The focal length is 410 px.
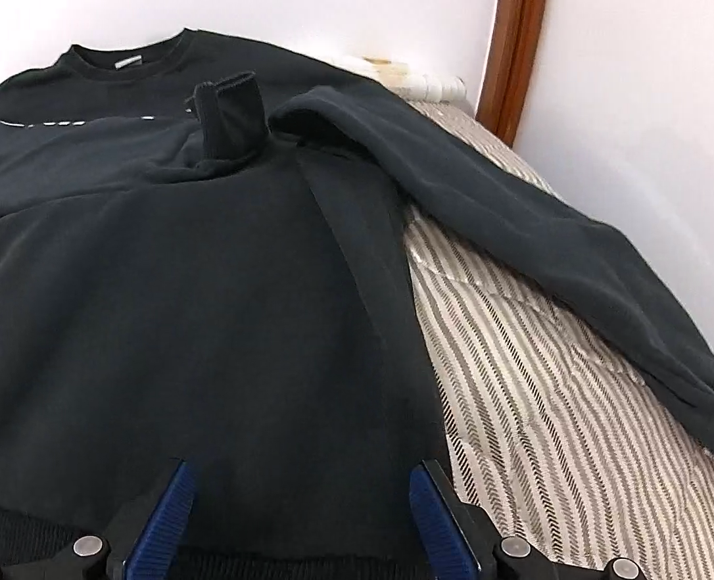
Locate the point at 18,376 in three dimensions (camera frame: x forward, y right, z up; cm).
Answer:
(12.1, -13.9, -3.0)

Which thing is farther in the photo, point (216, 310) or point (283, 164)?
point (283, 164)

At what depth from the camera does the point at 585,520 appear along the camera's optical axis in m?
0.14

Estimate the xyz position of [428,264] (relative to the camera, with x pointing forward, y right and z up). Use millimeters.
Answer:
(234, 42, 15)

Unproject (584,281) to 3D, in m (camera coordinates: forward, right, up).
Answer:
(0.225, 0.143, 0.011)

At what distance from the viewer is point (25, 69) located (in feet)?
1.24

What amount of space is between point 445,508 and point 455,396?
88 millimetres

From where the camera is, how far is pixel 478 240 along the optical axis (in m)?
0.24

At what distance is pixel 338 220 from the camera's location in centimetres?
21.8

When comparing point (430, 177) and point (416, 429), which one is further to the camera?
point (430, 177)

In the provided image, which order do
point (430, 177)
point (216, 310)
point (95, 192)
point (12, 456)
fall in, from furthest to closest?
1. point (430, 177)
2. point (95, 192)
3. point (216, 310)
4. point (12, 456)

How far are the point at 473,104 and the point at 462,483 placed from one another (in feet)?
2.09

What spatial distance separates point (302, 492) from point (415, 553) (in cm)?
4.2

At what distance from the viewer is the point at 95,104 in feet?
1.24

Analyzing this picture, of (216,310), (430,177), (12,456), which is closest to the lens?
(12,456)

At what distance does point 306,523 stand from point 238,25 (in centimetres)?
59.5

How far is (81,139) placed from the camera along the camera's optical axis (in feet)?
0.89

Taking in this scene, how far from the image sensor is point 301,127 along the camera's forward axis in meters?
0.29

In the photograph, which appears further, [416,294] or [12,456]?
[416,294]

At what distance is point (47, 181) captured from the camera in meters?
0.23

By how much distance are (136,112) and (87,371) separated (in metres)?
0.35

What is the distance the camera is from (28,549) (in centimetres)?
8.0

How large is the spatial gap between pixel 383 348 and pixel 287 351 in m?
0.04
